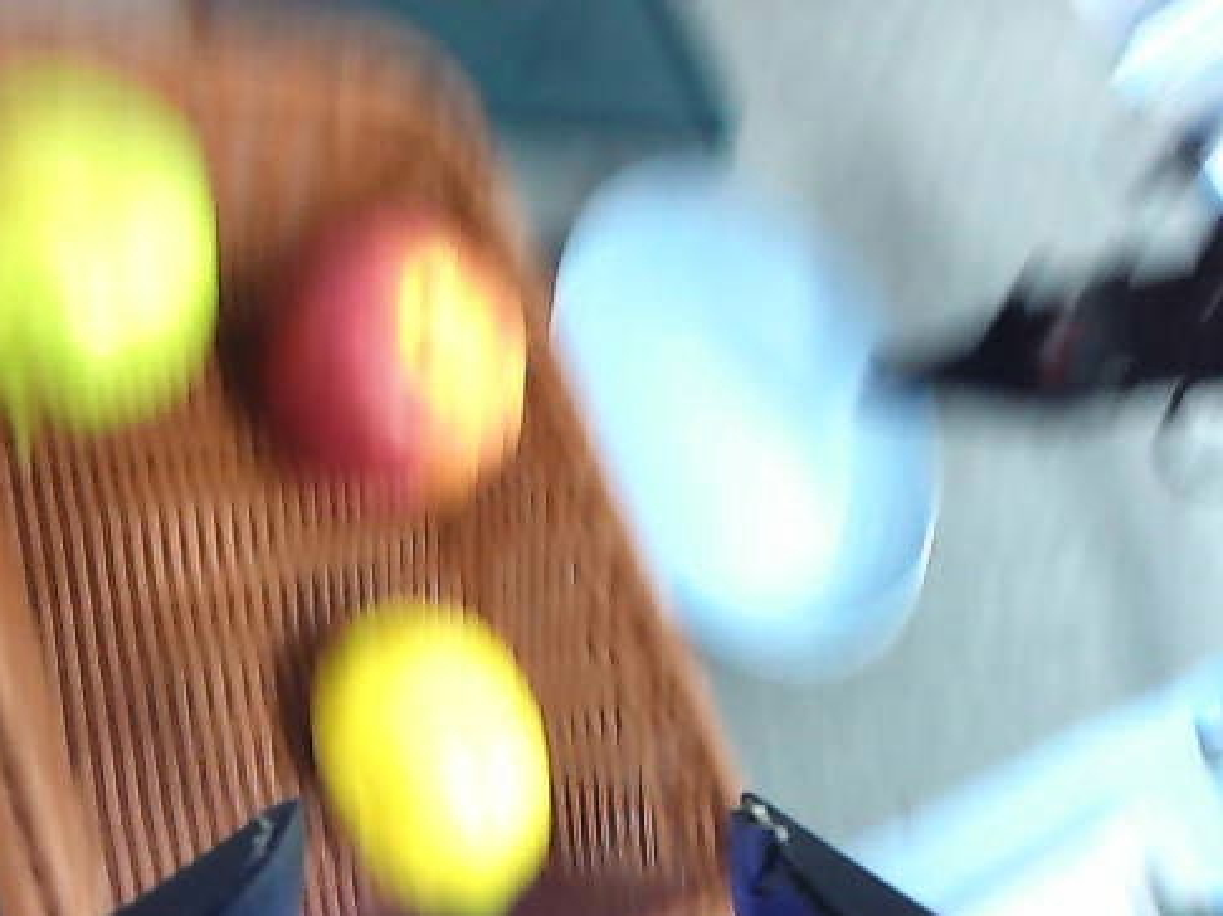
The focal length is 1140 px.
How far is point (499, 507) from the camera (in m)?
0.36
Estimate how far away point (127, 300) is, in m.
0.26
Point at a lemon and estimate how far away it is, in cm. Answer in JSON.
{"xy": [431, 763], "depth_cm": 28.4}
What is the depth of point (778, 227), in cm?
55.0
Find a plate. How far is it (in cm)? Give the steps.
Position in the image: (753, 454)
Edges: (649, 167), (859, 665)
Size in pixels = √((859 - 649)² + (665 - 167)²) = 540 px
Real size ≈ 23.7 cm
Depth = focal length · real size / size in pixels = 1140 · 23.7 / 540 = 50.0 cm
